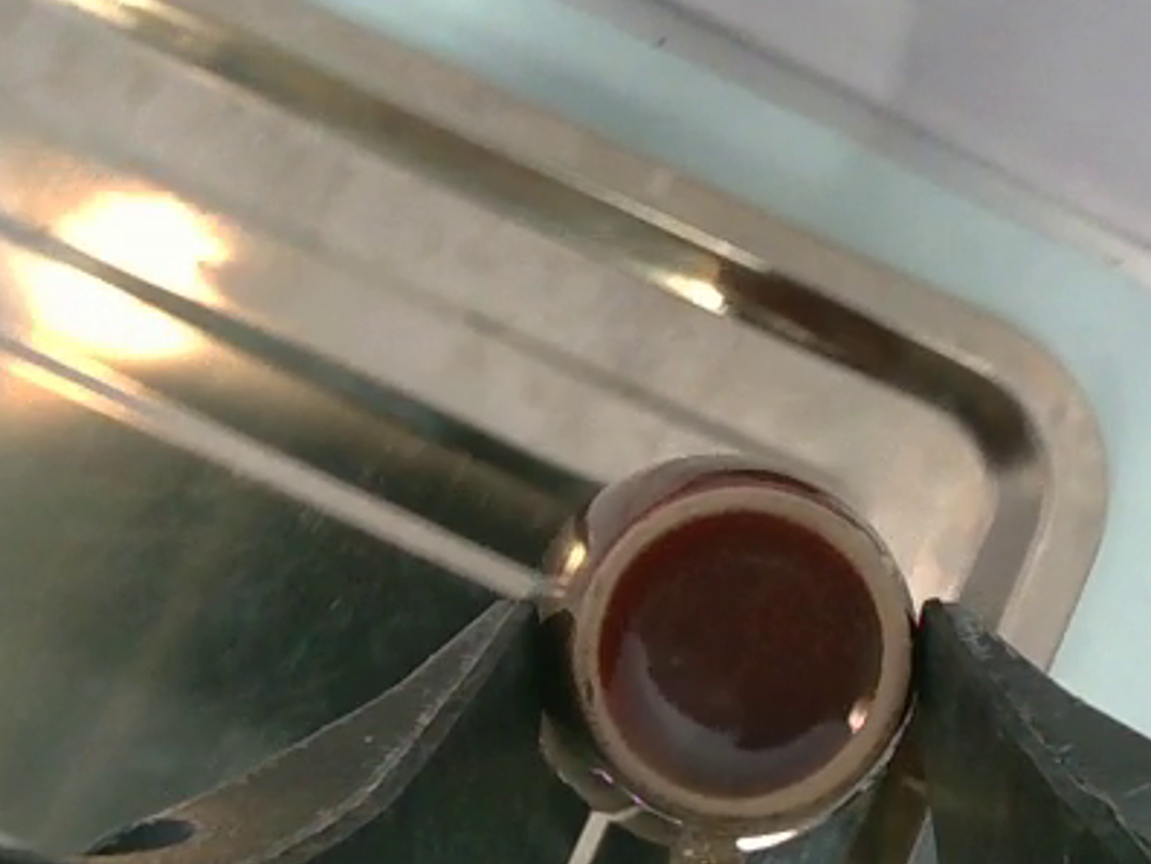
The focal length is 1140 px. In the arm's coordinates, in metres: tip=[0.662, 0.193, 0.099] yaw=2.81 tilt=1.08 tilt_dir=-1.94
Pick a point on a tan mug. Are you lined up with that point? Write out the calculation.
Tan mug: at (723, 610)
Where the gripper would land if lowered straight down: (731, 628)
Error right in the image ≈ -0.003 m
Error up in the image ≈ 0.001 m
Image right, in the arm's axes = (cos(yaw), sin(yaw)) = (cos(2.81), sin(2.81)) = (-0.946, 0.326)
Image up, in the arm's axes = (-sin(yaw), cos(yaw)) = (-0.326, -0.946)
Move = error right × image right + error up × image up = -0.003 × (-0.946, 0.326) + 0.001 × (-0.326, -0.946) = (0.003, -0.002) m
New position = tip + move = (0.662, 0.193) + (0.003, -0.002) = (0.665, 0.191) m
Length of the move = √(0.003² + (-0.002)²) = 0.004 m
Lined up (within 0.02 m)? 0.004 < 0.02, so yes
